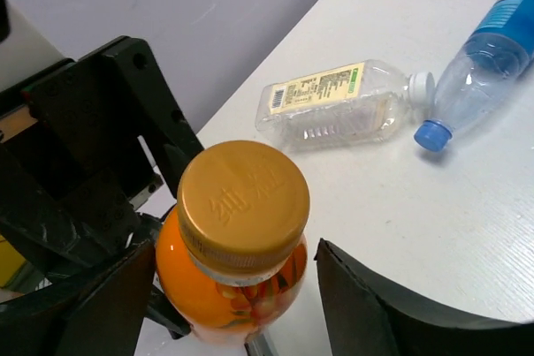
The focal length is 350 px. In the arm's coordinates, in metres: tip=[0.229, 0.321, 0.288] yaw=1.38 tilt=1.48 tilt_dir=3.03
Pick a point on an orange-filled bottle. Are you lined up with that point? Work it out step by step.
Orange-filled bottle: pixel (232, 257)
Going straight down, the gripper lands at: (236, 247)
Offset right in the image ≈ 0.033 m
Offset up in the image ≈ -0.027 m
Image right, in the arm's axes = (cos(yaw), sin(yaw)) = (cos(1.38), sin(1.38)) = (0.190, 0.982)
Image up, in the arm's axes = (-sin(yaw), cos(yaw)) = (-0.982, 0.190)
Move = offset right · image right + offset up · image up = 0.033 · (0.190, 0.982) + (-0.027) · (-0.982, 0.190) = (0.033, 0.027) m
New position = tip + move = (0.229, 0.321) + (0.033, 0.027) = (0.262, 0.348) m
Distance to move = √(0.033² + 0.027²) = 0.043 m
Lined up (within 0.02 m)? 0.043 ≥ 0.02, so no
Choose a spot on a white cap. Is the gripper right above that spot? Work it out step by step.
White cap: pixel (421, 82)
Going straight down, the gripper lands at: (236, 247)
Offset right in the image ≈ 0.083 m
Offset up in the image ≈ 0.254 m
Image right, in the arm's axes = (cos(yaw), sin(yaw)) = (cos(1.38), sin(1.38)) = (0.190, 0.982)
Image up, in the arm's axes = (-sin(yaw), cos(yaw)) = (-0.982, 0.190)
Move = offset right · image right + offset up · image up = 0.083 · (0.190, 0.982) + 0.254 · (-0.982, 0.190) = (-0.234, 0.130) m
New position = tip + move = (0.229, 0.321) + (-0.234, 0.130) = (-0.005, 0.451) m
Distance to move = √((-0.234)² + 0.130²) = 0.268 m
Lined up (within 0.02 m)? 0.268 ≥ 0.02, so no
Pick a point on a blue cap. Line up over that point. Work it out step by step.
Blue cap: pixel (432, 135)
Going straight down, the gripper lands at: (236, 247)
Offset right in the image ≈ 0.075 m
Offset up in the image ≈ 0.193 m
Image right, in the arm's axes = (cos(yaw), sin(yaw)) = (cos(1.38), sin(1.38)) = (0.190, 0.982)
Image up, in the arm's axes = (-sin(yaw), cos(yaw)) = (-0.982, 0.190)
Move = offset right · image right + offset up · image up = 0.075 · (0.190, 0.982) + 0.193 · (-0.982, 0.190) = (-0.175, 0.110) m
New position = tip + move = (0.229, 0.321) + (-0.175, 0.110) = (0.054, 0.431) m
Distance to move = √((-0.175)² + 0.110²) = 0.207 m
Already lined up (within 0.02 m)? 0.207 ≥ 0.02, so no
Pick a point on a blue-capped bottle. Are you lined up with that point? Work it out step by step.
Blue-capped bottle: pixel (477, 79)
Going straight down, the gripper lands at: (236, 247)
Offset right in the image ≈ 0.131 m
Offset up in the image ≈ 0.235 m
Image right, in the arm's axes = (cos(yaw), sin(yaw)) = (cos(1.38), sin(1.38)) = (0.190, 0.982)
Image up, in the arm's axes = (-sin(yaw), cos(yaw)) = (-0.982, 0.190)
Move = offset right · image right + offset up · image up = 0.131 · (0.190, 0.982) + 0.235 · (-0.982, 0.190) = (-0.206, 0.173) m
New position = tip + move = (0.229, 0.321) + (-0.206, 0.173) = (0.023, 0.494) m
Distance to move = √((-0.206)² + 0.173²) = 0.269 m
Lined up (within 0.02 m)? 0.269 ≥ 0.02, so no
